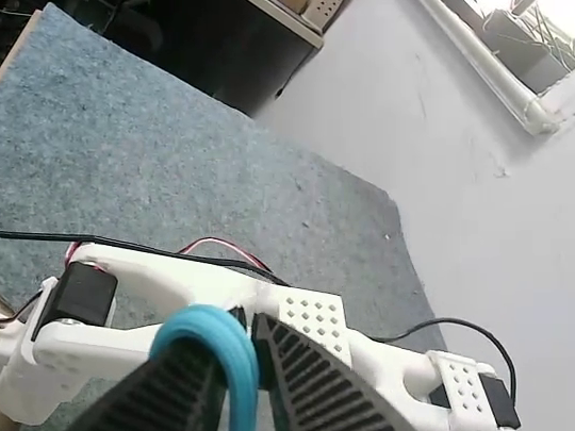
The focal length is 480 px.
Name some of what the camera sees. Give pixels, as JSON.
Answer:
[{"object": "white wall", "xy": [444, 125]}]

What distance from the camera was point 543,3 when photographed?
25.3 centimetres

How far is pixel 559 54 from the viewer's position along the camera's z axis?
0.772 feet

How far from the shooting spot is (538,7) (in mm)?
252

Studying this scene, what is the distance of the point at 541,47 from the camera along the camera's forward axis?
0.774 ft

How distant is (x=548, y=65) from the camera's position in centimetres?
23.4

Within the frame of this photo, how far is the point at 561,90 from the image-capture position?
0.743ft

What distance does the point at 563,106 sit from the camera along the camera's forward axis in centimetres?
22.5
